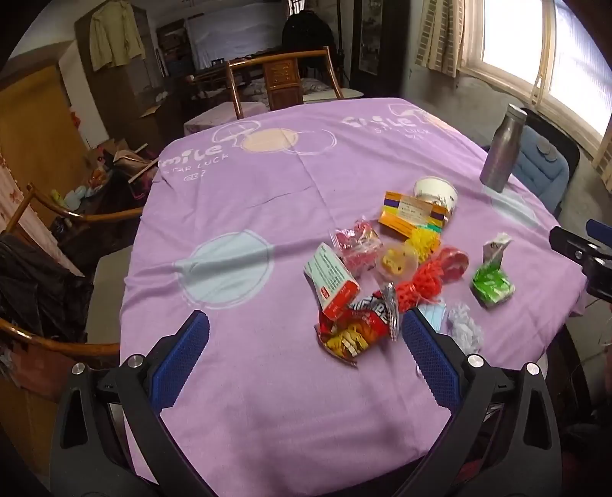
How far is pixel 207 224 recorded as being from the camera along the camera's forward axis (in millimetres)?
415

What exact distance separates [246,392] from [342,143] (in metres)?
0.566

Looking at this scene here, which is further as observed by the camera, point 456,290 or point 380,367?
point 456,290

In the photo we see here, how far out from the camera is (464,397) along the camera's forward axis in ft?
0.161

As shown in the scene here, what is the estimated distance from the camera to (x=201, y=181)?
1.727ft

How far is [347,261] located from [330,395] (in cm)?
16.1

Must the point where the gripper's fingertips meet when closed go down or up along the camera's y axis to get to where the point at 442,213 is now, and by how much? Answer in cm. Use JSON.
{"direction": "up", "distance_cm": 8.1}

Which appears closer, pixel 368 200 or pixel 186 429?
pixel 186 429

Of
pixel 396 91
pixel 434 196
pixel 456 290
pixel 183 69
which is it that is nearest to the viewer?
pixel 456 290

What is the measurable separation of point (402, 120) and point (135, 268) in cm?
82.3

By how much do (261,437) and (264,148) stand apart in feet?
2.039

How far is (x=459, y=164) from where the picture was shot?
44.8 centimetres

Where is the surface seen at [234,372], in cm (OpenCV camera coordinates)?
(-8.5, 15.0, 23.8)

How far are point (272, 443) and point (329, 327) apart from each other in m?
0.147

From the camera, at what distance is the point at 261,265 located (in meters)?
0.338

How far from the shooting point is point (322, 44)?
1689mm

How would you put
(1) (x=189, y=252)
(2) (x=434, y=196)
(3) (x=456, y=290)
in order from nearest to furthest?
1. (3) (x=456, y=290)
2. (2) (x=434, y=196)
3. (1) (x=189, y=252)

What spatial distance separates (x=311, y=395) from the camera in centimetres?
21.4

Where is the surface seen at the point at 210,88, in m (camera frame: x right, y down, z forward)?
(-1.388, -2.250, 2.631)

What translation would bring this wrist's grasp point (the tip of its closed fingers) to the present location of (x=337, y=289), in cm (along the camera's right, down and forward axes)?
(3.2, 1.2, 11.2)

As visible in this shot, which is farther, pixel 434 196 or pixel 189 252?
pixel 189 252

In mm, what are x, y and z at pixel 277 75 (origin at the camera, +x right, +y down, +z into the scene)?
(-145, -850, 946)

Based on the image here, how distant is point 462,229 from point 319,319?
0.276 meters

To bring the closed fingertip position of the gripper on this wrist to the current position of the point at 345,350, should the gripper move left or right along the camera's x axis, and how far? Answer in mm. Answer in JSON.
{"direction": "right", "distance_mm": 41}

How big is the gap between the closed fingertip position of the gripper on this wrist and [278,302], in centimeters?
17.2

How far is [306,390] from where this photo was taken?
0.219 meters

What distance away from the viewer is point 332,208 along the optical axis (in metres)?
0.400
